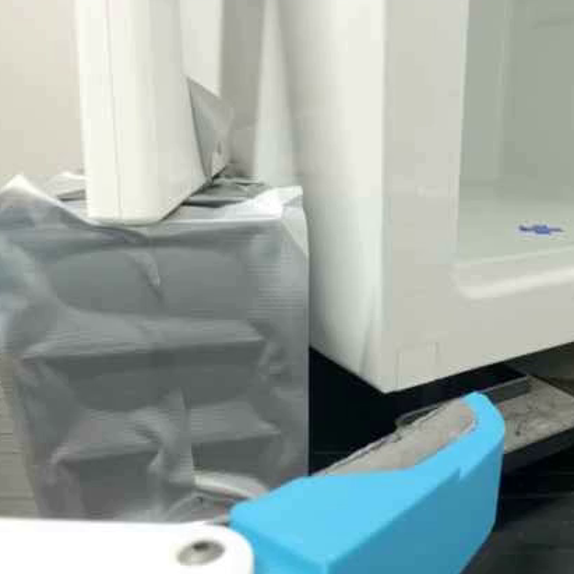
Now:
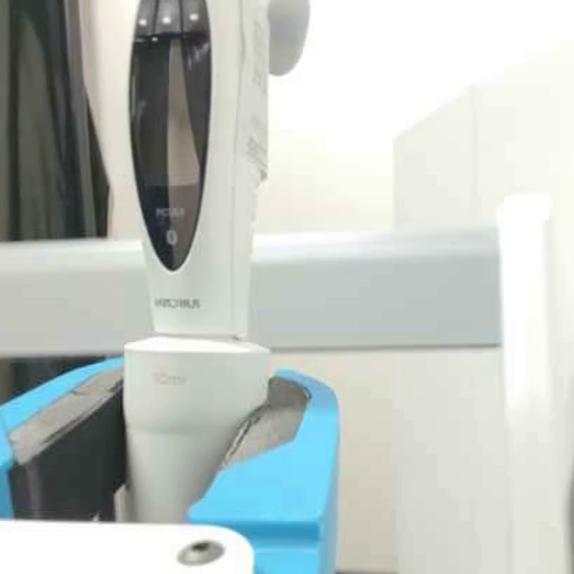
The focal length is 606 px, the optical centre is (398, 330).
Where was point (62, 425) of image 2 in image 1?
out of view
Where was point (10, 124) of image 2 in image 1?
out of view
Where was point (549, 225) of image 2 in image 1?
out of view
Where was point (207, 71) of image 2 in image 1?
out of view
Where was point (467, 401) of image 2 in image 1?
out of view
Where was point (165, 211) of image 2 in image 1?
out of view
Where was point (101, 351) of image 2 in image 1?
out of view
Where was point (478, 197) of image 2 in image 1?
out of view
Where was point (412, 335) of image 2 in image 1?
out of view
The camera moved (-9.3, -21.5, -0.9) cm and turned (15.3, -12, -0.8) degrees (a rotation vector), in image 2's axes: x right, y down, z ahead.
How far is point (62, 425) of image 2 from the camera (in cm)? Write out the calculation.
Match in image 1: out of view, so can't triangulate
Estimated depth ≈ 10.1 cm
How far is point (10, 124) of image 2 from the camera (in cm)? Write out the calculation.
Match in image 1: out of view, so can't triangulate
Estimated depth ≈ 104.6 cm
